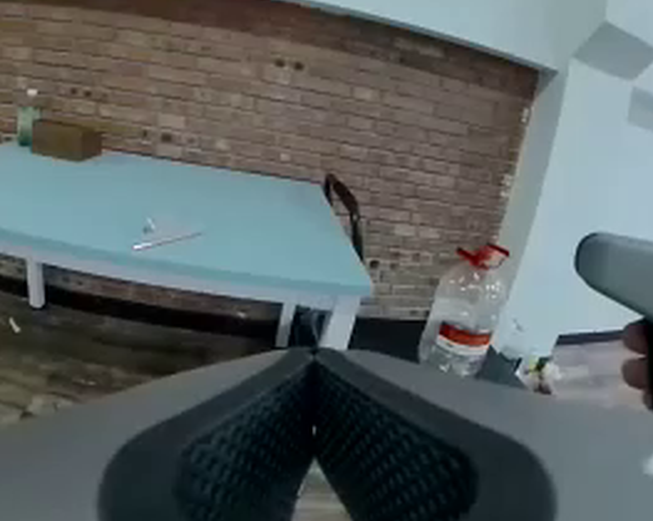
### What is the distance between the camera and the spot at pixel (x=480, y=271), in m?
1.26

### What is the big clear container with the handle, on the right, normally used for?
Holding water or other liquids

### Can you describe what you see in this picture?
A gripper's dark textured fingers are in front of a room with a light blue table against a brick wall, a brown box on the table, and a large clear plastic bottle with a red cap and handle to the right.

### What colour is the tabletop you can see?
Light blue

